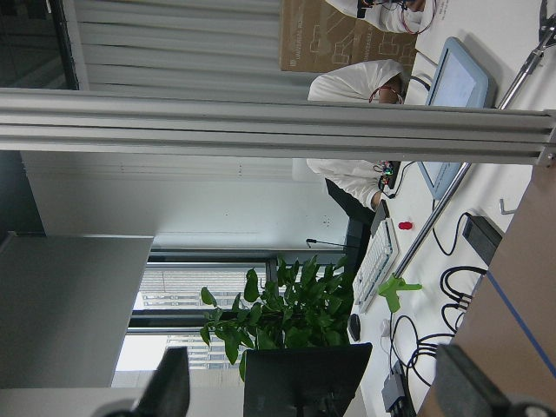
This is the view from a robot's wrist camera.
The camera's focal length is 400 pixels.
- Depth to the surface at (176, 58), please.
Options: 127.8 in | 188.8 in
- 127.8 in
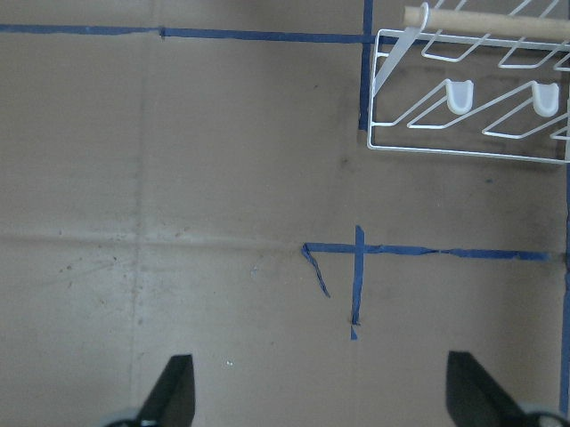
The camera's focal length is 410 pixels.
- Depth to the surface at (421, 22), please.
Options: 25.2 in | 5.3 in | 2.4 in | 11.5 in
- 11.5 in
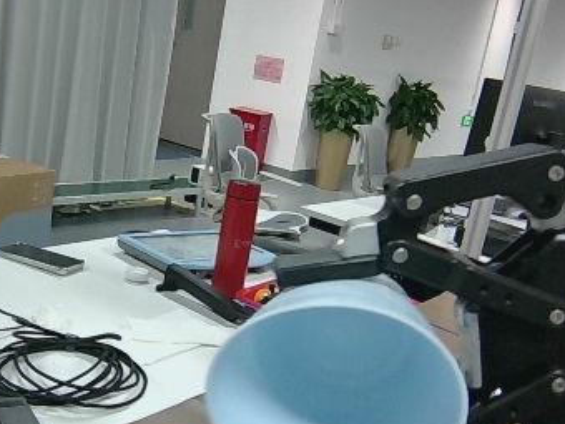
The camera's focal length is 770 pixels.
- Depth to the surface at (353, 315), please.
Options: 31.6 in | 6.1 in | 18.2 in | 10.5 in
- 10.5 in
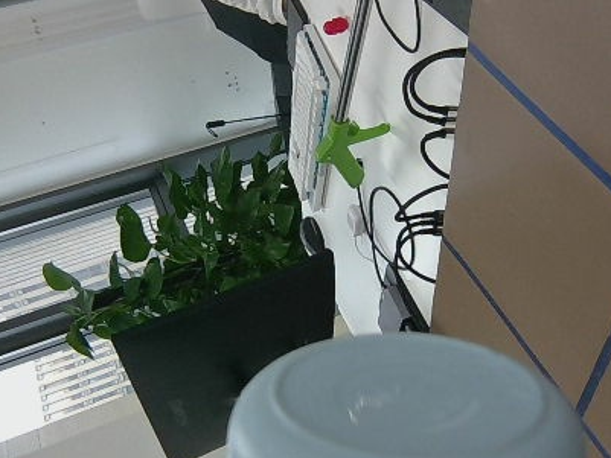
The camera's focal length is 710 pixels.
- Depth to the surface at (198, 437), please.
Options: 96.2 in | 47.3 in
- 47.3 in
